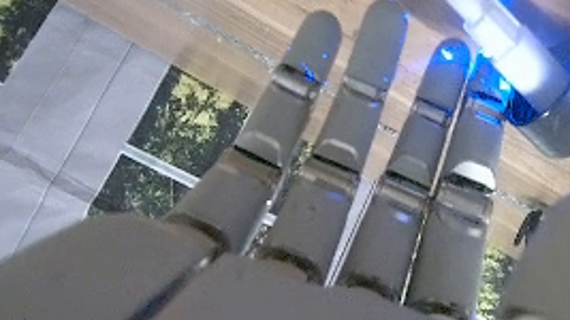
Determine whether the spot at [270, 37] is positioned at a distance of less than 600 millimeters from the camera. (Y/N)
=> Y.
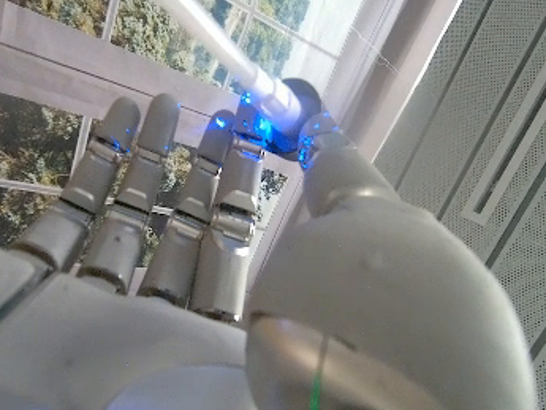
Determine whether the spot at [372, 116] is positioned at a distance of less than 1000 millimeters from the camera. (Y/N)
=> Y.
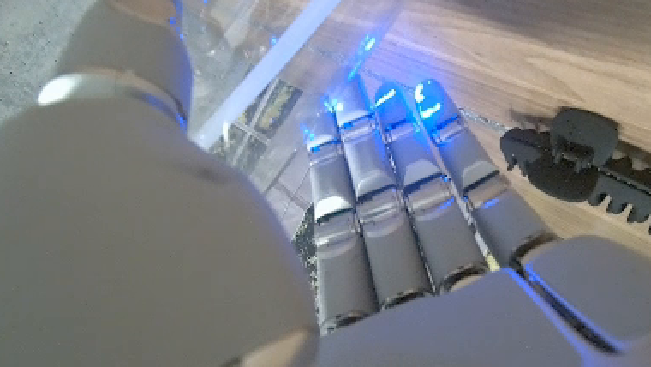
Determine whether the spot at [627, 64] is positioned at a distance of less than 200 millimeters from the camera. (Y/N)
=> Y.
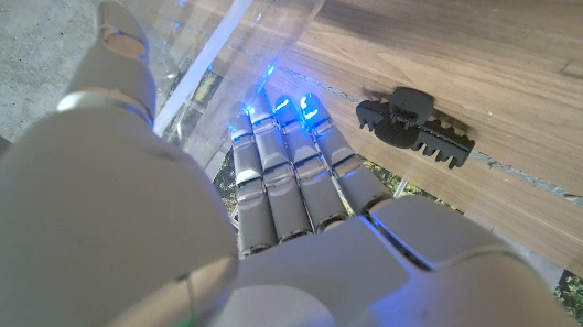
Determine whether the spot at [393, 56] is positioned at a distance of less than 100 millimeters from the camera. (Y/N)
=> N.
